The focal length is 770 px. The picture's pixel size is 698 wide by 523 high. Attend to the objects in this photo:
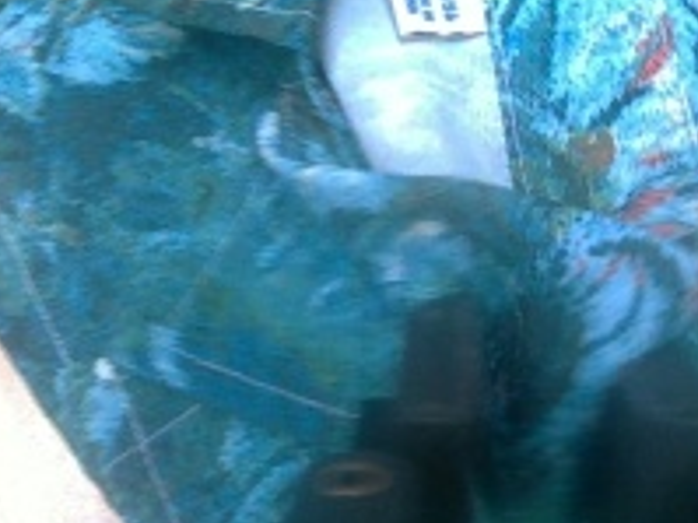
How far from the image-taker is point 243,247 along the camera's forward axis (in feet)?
0.366

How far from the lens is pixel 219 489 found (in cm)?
9.7

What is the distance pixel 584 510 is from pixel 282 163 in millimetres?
64

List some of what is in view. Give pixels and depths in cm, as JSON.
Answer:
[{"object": "white label", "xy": [436, 1], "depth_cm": 11.5}]

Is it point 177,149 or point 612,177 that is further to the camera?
point 177,149

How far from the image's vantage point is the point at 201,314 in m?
0.109

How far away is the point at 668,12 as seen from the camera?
104 mm

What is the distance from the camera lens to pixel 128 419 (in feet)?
0.347

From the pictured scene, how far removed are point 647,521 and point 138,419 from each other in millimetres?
66

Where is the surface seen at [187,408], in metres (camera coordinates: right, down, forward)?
(-0.021, 0.019, 0.103)

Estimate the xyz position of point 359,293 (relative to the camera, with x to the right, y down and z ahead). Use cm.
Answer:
(0.2, 0.4, 10.2)

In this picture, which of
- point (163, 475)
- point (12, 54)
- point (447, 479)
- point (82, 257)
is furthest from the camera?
point (12, 54)

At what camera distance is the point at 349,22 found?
0.391ft

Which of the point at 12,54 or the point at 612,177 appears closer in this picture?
the point at 612,177

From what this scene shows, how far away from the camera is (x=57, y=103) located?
0.464 feet

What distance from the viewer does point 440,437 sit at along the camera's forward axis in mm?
74

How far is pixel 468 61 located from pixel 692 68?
3.1cm
